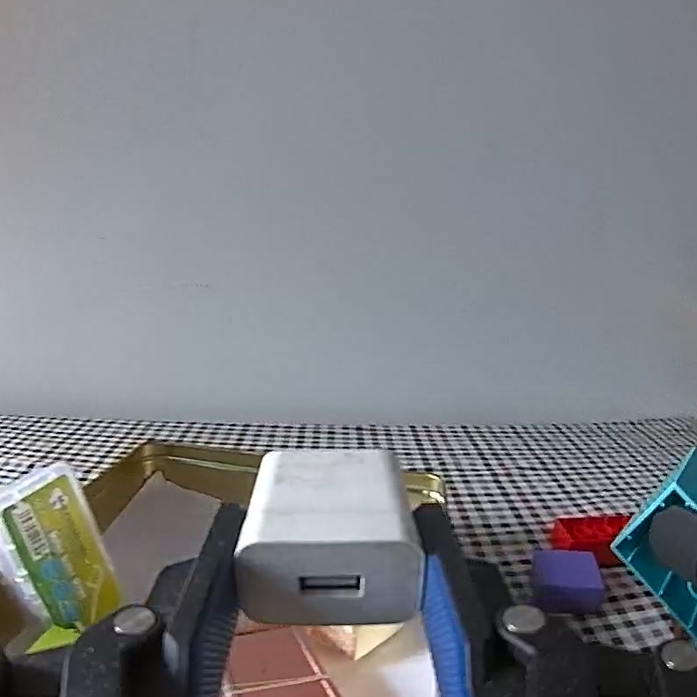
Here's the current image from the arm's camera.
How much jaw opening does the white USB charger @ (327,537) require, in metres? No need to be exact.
About 0.03 m.
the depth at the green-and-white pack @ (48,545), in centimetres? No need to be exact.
About 20 cm.
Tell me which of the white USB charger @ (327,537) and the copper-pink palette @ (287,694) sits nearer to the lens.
The white USB charger.
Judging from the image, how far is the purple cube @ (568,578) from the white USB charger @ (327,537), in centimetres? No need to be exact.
About 22 cm.
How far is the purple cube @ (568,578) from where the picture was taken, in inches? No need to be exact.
About 10 in.
